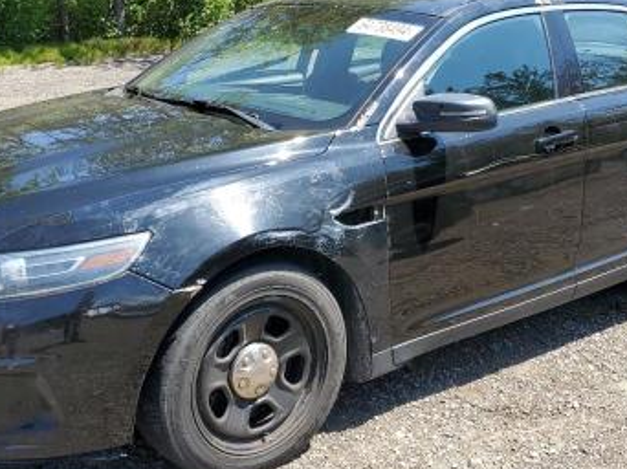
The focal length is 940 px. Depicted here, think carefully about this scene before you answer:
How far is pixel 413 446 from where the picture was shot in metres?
3.57

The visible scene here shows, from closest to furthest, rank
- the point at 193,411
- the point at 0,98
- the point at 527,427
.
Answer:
1. the point at 193,411
2. the point at 527,427
3. the point at 0,98

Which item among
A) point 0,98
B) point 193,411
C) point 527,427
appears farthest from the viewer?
point 0,98

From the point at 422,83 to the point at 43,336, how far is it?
68.6 inches

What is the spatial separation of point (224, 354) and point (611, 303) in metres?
2.68

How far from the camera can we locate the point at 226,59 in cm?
425

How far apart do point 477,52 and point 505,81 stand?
0.18 meters

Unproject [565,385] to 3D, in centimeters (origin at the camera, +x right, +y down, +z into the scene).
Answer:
(110, 66, 408)

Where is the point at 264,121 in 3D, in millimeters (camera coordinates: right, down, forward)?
(-187, -436, 3615)

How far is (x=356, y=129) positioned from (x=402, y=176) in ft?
0.81

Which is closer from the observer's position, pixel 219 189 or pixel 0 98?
pixel 219 189

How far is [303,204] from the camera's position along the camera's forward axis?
127 inches

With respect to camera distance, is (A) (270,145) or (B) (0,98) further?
(B) (0,98)

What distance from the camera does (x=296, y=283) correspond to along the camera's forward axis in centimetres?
322

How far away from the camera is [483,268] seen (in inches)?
150

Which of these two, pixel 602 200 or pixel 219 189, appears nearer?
pixel 219 189

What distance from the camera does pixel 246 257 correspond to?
3132 millimetres

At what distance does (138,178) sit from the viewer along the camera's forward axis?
10.2 feet

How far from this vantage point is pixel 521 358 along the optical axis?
4.34 meters

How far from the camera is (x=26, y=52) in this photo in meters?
15.7

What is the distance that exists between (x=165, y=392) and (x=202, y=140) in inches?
37.4

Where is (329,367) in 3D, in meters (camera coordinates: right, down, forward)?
(0.06, 0.48, 3.41)

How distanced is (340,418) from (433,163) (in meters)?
1.09
